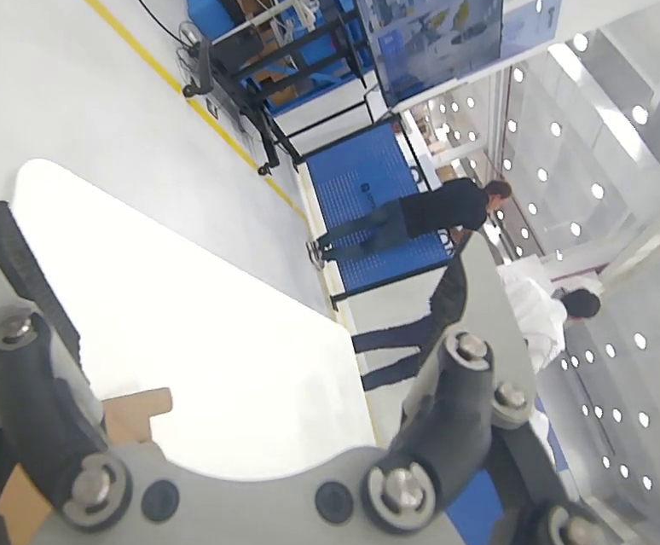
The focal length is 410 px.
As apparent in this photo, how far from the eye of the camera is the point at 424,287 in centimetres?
368.8

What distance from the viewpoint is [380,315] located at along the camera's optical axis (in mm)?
3770

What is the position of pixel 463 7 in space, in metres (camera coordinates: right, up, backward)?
(0.792, 1.530, -2.315)

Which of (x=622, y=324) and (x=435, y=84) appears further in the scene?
(x=622, y=324)

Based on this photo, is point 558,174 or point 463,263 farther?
point 558,174

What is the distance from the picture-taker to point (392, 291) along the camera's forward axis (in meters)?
3.77

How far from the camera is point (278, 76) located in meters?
3.02

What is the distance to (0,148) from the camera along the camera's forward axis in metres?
0.88

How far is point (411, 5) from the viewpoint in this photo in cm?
219.5

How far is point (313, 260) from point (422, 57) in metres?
1.84

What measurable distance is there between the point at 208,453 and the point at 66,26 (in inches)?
64.26

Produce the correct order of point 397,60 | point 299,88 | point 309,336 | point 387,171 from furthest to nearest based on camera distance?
point 387,171 > point 299,88 > point 397,60 > point 309,336

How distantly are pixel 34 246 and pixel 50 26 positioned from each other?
1.47m

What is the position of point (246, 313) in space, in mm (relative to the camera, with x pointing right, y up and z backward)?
(-115, -57, -564)

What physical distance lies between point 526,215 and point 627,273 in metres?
1.41

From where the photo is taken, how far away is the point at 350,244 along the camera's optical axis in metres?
3.69

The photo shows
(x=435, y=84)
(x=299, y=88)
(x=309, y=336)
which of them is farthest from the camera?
(x=299, y=88)

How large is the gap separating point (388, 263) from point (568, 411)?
4.37m

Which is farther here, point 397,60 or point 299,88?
point 299,88

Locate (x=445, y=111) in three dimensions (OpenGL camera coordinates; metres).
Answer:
(1.606, 2.221, -5.731)

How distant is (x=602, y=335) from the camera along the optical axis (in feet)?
20.33

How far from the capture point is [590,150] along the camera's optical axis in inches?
198.48

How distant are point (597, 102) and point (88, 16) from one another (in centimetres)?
519.6
